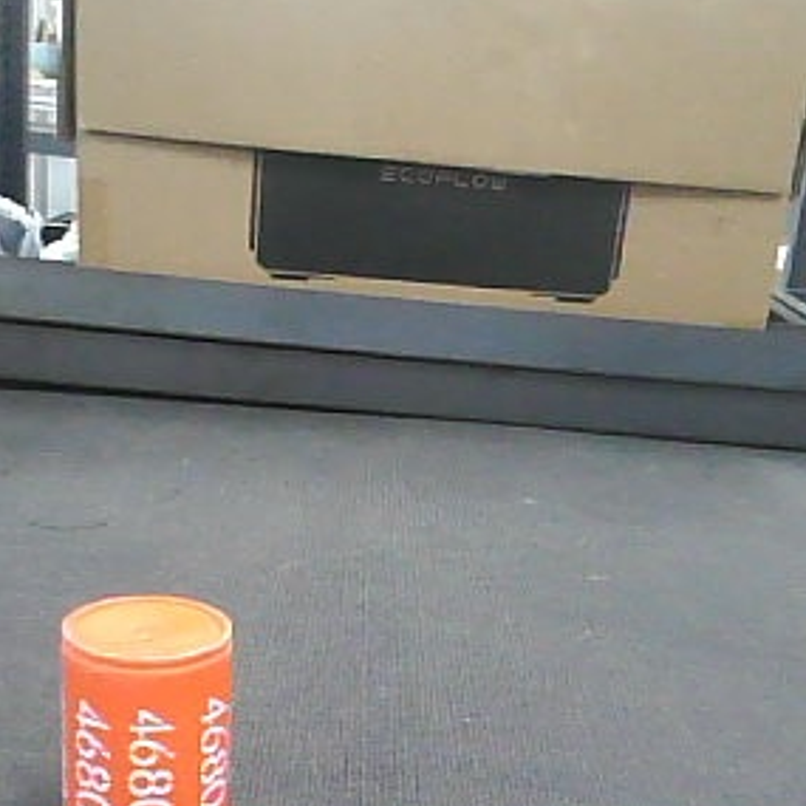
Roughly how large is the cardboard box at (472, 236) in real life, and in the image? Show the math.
Actual span ≈ 47.2 cm
Edges: (80, 200), (776, 264)
Span in the image = √((776 − 80)² + (264 − 200)²) = 699 px
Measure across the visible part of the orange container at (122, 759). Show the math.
Actual span ≈ 4.4 cm
Edges: (63, 759), (230, 759)
Span in the image = 230 − 63 = 167 px
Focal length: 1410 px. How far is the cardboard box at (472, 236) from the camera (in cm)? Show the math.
Distance from the camera = focal length × actual span ÷ span in the image = 1410 × 47.2 ÷ 699 = 95.2 cm
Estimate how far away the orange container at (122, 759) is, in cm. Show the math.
Distance from the camera = focal length × actual span ÷ span in the image = 1410 × 4.4 ÷ 167 = 37.1 cm
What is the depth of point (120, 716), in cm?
36.6
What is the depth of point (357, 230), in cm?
93.1
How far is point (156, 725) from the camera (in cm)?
36.7
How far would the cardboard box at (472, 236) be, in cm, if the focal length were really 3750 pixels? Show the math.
Distance from the camera = focal length × actual span ÷ span in the image = 3750 × 47.2 ÷ 699 = 253.2 cm
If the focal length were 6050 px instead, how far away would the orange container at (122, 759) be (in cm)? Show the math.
Distance from the camera = focal length × actual span ÷ span in the image = 6050 × 4.4 ÷ 167 = 159.4 cm
